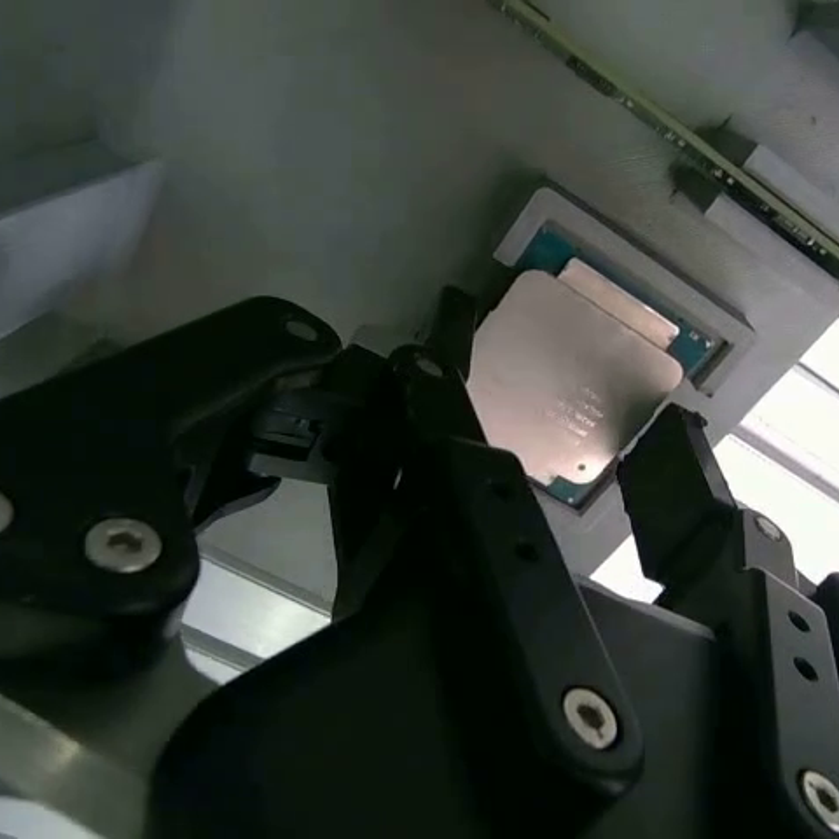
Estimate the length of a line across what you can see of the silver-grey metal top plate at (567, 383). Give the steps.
Physical span ≈ 4.2 cm
Edge pixels: (483, 325), (629, 439)
Span in the image = √((629 − 483)² + (439 − 325)²) = 185 px
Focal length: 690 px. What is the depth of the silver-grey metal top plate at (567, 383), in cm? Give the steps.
Distance = focal length × physical span ÷ span in the image = 690 × 4.2 ÷ 185 = 15.7 cm
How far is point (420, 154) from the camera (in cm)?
14.1
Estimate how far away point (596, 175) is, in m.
0.143
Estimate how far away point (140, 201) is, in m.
0.145
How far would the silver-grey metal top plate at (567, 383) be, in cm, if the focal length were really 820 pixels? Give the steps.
Distance = focal length × physical span ÷ span in the image = 820 × 4.2 ÷ 185 = 18.6 cm
